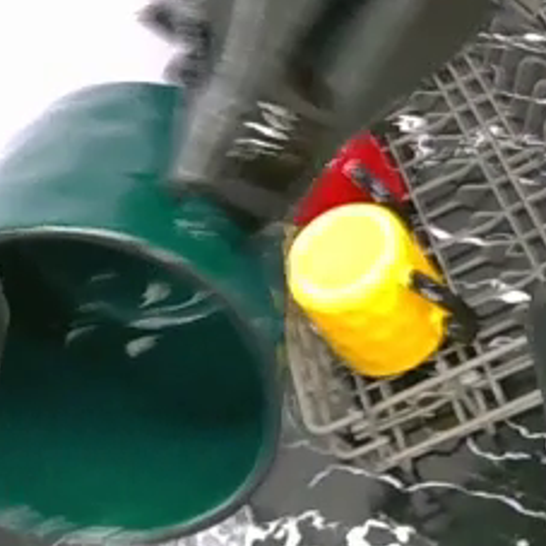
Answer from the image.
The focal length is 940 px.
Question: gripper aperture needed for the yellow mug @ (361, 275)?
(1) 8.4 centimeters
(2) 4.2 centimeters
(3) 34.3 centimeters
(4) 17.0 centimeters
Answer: 1

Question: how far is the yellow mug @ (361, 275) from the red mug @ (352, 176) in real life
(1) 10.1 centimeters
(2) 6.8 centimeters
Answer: 1

